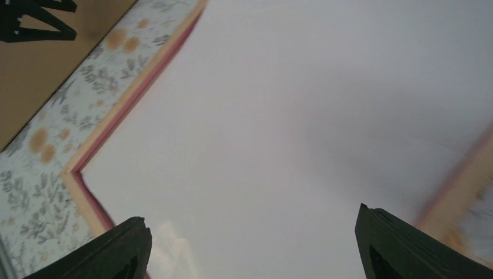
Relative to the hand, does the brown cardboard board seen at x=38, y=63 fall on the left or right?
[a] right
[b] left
[b] left
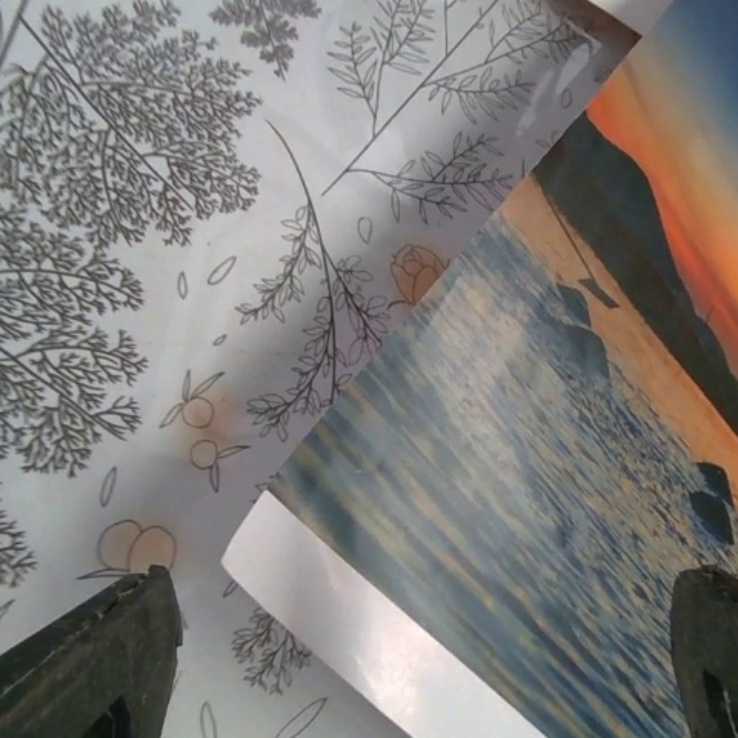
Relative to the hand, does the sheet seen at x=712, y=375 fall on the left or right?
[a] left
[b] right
[b] right
